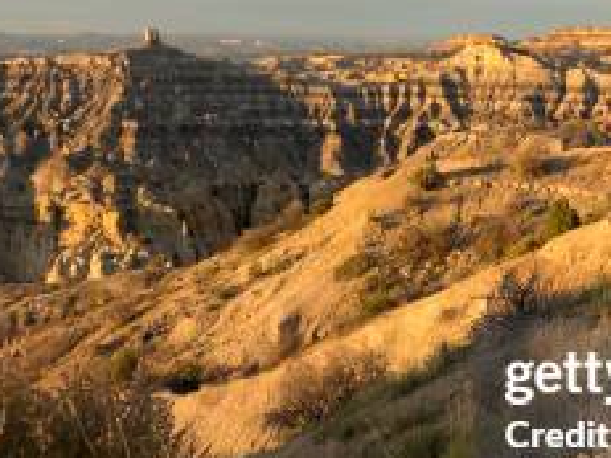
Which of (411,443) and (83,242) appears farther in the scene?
(83,242)

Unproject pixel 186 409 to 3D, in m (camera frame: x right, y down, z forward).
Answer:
(-1.78, 2.69, 16.58)

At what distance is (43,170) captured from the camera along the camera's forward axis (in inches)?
2383

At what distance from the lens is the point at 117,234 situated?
5079cm

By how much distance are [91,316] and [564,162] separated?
11.8 metres

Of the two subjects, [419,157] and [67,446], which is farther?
[419,157]

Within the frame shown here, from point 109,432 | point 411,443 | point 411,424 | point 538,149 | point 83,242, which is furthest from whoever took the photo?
point 83,242

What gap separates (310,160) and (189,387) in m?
55.9

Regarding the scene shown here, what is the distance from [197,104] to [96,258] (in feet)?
105

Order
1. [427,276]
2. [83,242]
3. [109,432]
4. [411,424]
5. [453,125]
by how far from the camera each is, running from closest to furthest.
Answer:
[109,432]
[411,424]
[427,276]
[83,242]
[453,125]

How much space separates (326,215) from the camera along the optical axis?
27743 millimetres

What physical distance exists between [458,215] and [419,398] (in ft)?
40.1

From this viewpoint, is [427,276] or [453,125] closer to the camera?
[427,276]

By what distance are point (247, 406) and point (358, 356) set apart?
70.0 inches

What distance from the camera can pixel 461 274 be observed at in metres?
19.3

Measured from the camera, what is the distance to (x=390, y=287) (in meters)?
19.2

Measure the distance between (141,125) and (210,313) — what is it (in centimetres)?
4878

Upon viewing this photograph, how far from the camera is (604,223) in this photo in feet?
52.8

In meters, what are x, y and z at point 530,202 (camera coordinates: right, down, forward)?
(4.58, -0.54, 22.39)

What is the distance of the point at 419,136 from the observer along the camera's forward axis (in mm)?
78547

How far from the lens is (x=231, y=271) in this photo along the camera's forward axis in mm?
26755

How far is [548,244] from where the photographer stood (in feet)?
55.7

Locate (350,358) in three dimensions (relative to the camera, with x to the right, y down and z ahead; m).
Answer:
(0.61, 1.74, 14.87)
